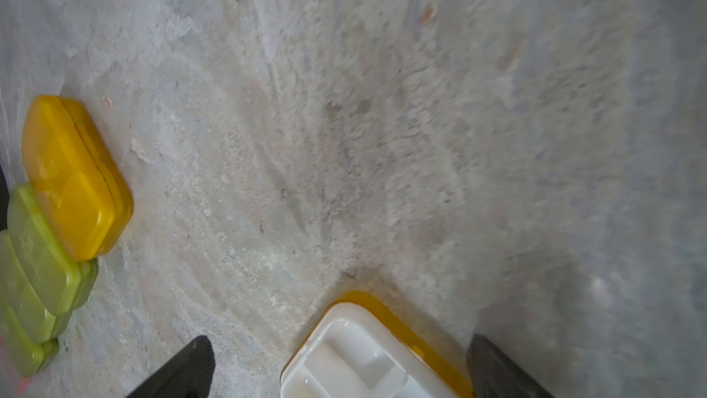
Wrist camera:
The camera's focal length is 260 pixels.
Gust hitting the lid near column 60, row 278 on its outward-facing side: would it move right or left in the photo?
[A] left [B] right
B

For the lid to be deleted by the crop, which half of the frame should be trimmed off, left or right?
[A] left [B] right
A

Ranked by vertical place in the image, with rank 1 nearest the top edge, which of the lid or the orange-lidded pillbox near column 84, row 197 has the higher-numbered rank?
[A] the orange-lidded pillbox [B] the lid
B

